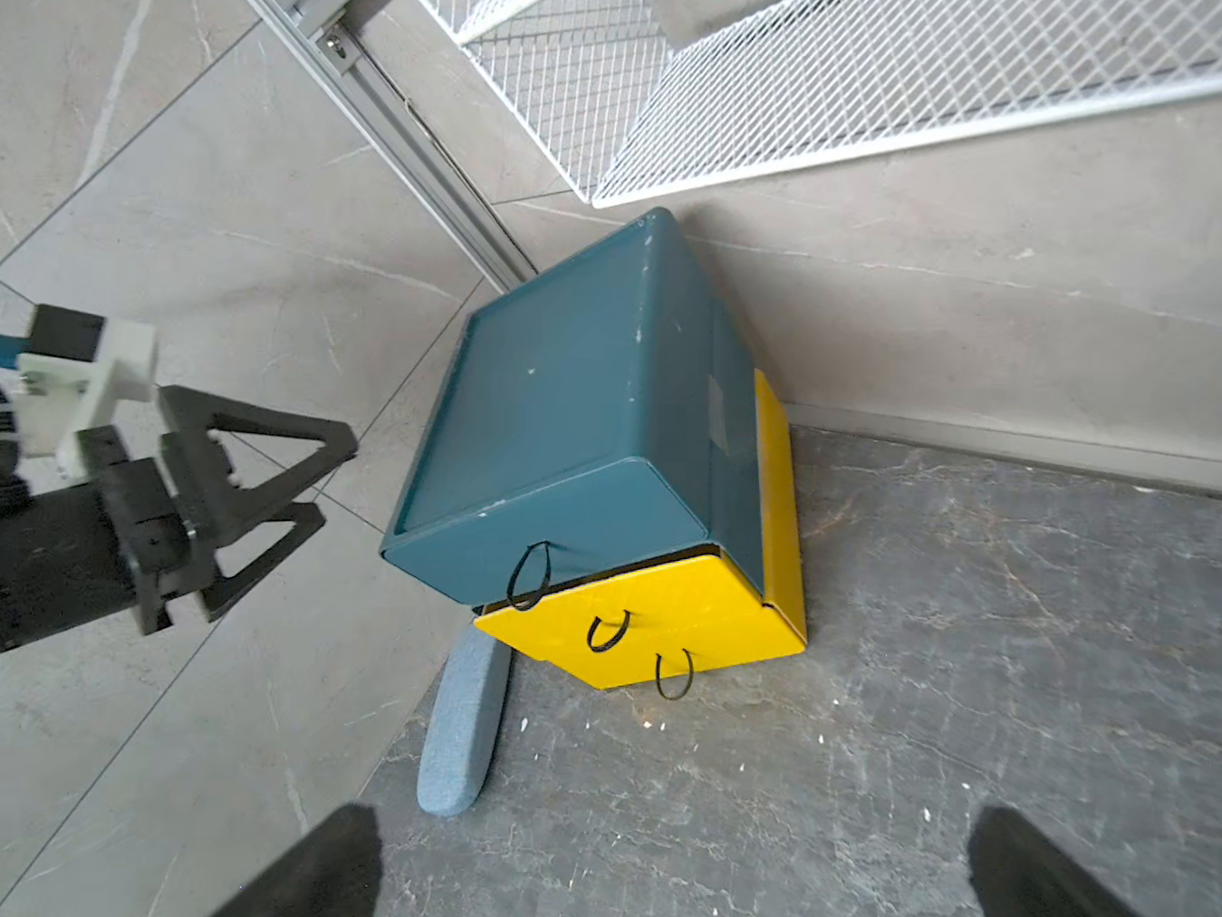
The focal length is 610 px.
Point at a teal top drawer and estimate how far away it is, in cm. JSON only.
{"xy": [591, 436], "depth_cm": 30.5}
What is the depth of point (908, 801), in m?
0.353
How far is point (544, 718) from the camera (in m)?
0.517
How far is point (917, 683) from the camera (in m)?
0.383
